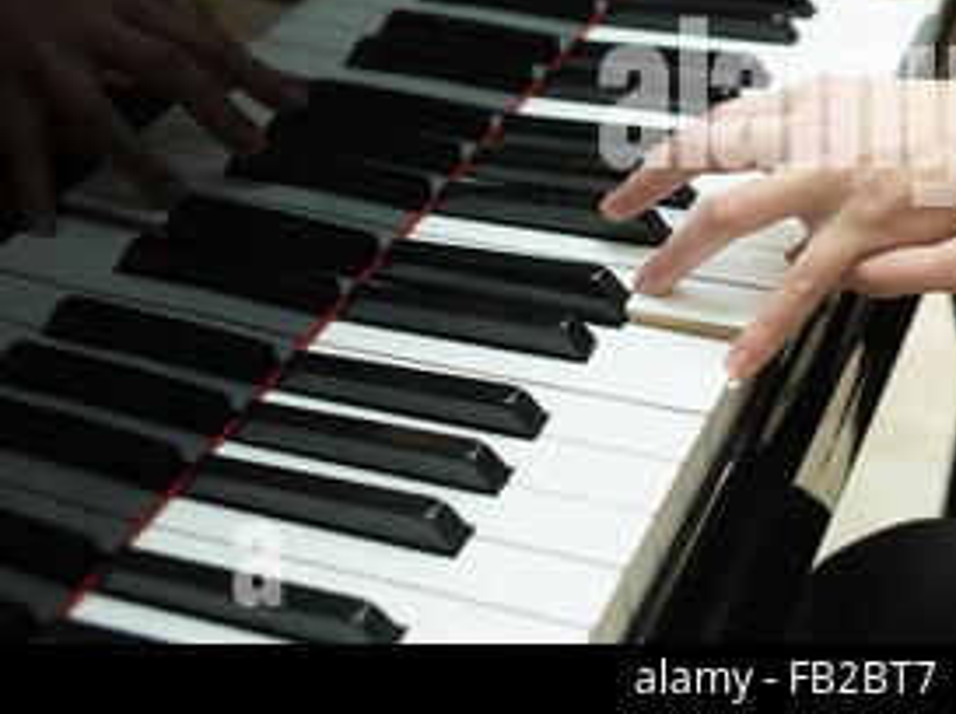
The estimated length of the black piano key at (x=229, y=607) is 0.086m.
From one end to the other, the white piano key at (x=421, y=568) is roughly 0.134m.
